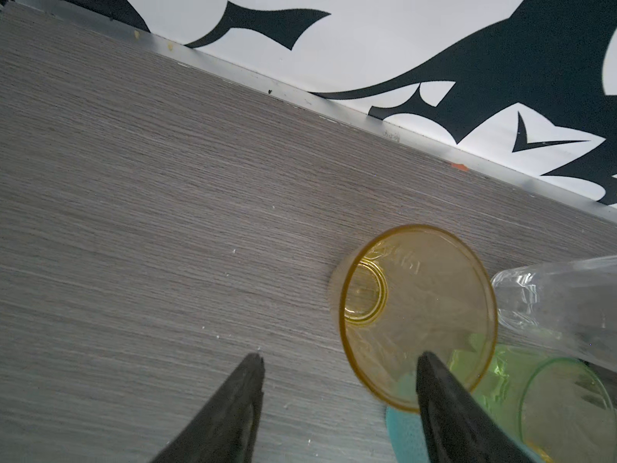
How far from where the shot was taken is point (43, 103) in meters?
0.274

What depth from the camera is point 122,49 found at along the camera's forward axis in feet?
0.941

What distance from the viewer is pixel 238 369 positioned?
8.6cm

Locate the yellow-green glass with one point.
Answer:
[567, 400]

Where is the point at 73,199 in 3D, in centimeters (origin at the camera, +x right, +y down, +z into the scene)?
(-21.2, -2.8, 26.3)

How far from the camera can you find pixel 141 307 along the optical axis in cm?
25.3

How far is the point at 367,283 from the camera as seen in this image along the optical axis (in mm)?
266

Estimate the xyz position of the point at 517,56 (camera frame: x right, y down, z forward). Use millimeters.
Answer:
(178, -139, 194)

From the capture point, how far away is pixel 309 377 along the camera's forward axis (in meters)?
0.251

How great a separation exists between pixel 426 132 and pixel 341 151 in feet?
0.380

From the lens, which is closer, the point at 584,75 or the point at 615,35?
the point at 615,35

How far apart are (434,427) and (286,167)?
243 mm

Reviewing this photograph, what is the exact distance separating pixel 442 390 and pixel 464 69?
0.259 metres

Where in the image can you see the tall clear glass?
(600, 305)

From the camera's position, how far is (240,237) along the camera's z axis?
0.873 feet

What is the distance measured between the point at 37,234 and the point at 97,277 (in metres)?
0.062

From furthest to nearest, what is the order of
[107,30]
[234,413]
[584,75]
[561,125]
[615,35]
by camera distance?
1. [107,30]
2. [561,125]
3. [584,75]
4. [615,35]
5. [234,413]

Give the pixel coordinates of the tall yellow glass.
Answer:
(415, 316)

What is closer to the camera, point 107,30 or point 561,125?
point 561,125

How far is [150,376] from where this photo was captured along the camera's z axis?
0.806ft
